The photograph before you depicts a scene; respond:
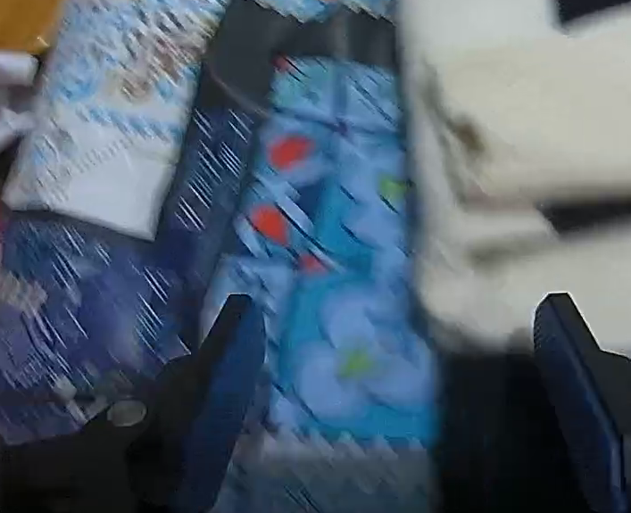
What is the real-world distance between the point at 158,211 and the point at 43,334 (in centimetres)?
7.3

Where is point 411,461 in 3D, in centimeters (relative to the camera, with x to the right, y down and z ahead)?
(2.5, 5.8, 14.5)

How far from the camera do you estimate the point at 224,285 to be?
20.3 centimetres

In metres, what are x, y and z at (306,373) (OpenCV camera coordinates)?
(-0.003, 0.038, 0.175)

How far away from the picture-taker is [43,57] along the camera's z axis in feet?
1.035

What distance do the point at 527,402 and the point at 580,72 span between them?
104 millimetres

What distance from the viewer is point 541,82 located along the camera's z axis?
154 mm

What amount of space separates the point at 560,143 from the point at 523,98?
0.020m

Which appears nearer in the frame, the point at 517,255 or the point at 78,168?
the point at 517,255

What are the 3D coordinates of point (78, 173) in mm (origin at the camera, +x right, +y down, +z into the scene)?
(-105, -32, 223)

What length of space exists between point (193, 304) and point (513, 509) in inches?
5.18

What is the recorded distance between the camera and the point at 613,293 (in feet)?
0.438

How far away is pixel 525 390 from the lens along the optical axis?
0.448 ft

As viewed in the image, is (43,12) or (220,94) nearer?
(220,94)

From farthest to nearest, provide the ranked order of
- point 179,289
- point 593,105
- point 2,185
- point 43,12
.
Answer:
1. point 2,185
2. point 43,12
3. point 179,289
4. point 593,105

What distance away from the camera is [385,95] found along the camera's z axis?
0.227 m

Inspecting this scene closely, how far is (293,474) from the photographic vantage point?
0.513 feet

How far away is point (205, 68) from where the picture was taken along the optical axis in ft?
0.748

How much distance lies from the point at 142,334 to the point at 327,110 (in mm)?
120

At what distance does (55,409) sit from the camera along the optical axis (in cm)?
19.9

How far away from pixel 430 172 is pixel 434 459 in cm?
8.4

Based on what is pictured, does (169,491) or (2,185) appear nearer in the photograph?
(169,491)

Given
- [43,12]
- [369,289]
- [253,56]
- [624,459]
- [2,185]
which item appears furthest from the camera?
[2,185]
